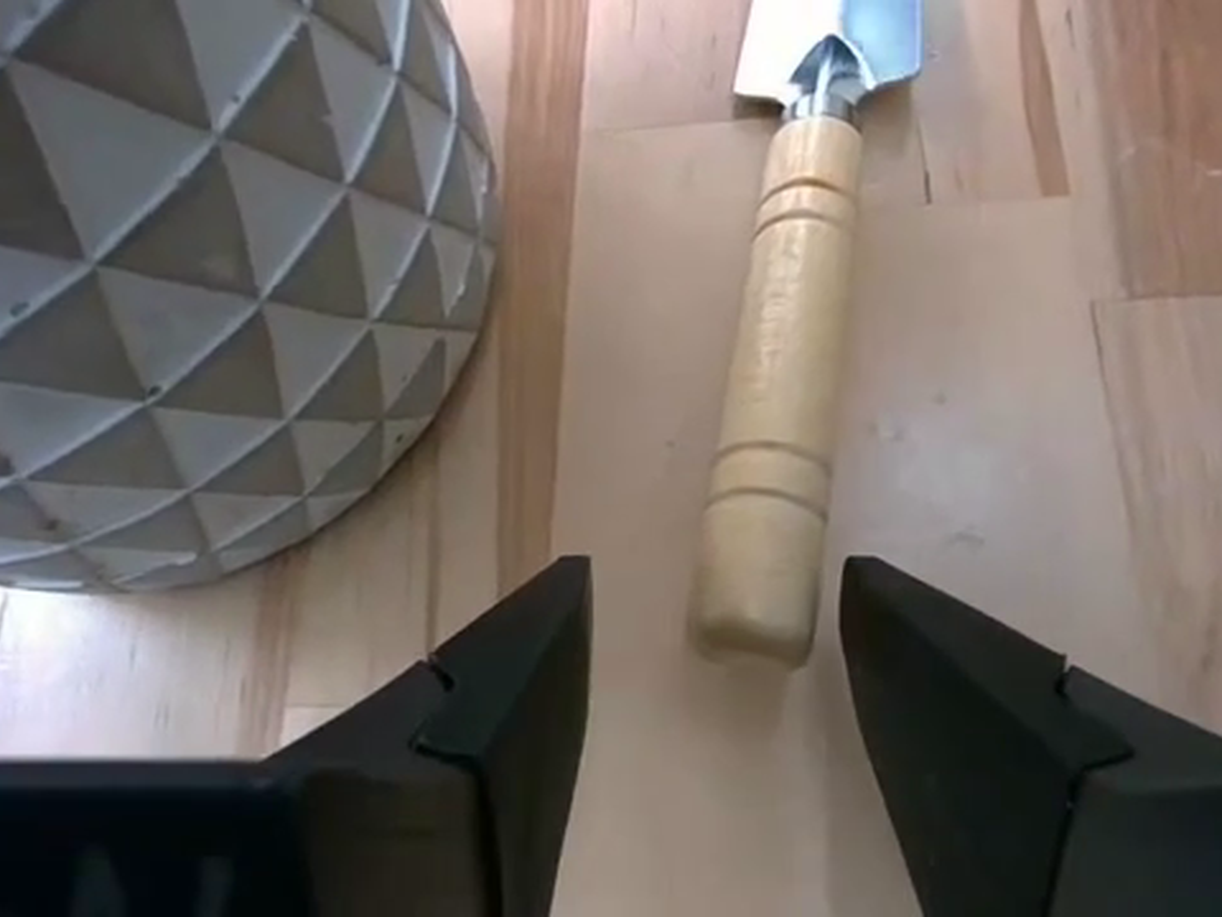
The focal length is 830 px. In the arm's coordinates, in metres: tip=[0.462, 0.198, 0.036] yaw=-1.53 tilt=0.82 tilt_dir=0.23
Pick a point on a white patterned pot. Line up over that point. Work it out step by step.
White patterned pot: at (161, 205)
Spot straight below the gripper: (721, 612)
Error right in the image ≈ -0.048 m
Error up in the image ≈ 0.028 m
Image right, in the arm's axes = (cos(yaw), sin(yaw)) = (cos(-1.53), sin(-1.53)) = (0.041, -0.999)
Image up, in the arm's axes = (-sin(yaw), cos(yaw)) = (0.999, 0.041)
Move = error right · image right + error up · image up = -0.048 · (0.041, -0.999) + 0.028 · (0.999, 0.041) = (0.026, 0.049) m
New position = tip + move = (0.462, 0.198) + (0.026, 0.049) = (0.488, 0.247) m
Distance to move = √(0.026² + 0.049²) = 0.055 m
Lined up already (within 0.02 m)? 0.055 ≥ 0.02, so no
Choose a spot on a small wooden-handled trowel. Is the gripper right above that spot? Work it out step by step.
Small wooden-handled trowel: at (828, 49)
Spot straight below the gripper: (721, 612)
Error right in the image ≈ 0.024 m
Error up in the image ≈ 0.103 m
Image right, in the arm's axes = (cos(yaw), sin(yaw)) = (cos(-1.53), sin(-1.53)) = (0.041, -0.999)
Image up, in the arm's axes = (-sin(yaw), cos(yaw)) = (0.999, 0.041)
Move = error right · image right + error up · image up = 0.024 · (0.041, -0.999) + 0.103 · (0.999, 0.041) = (0.104, -0.020) m
New position = tip + move = (0.462, 0.198) + (0.104, -0.020) = (0.566, 0.178) m
Distance to move = √(0.104² + (-0.020)²) = 0.106 m
Lined up (within 0.02 m)? 0.106 ≥ 0.02, so no
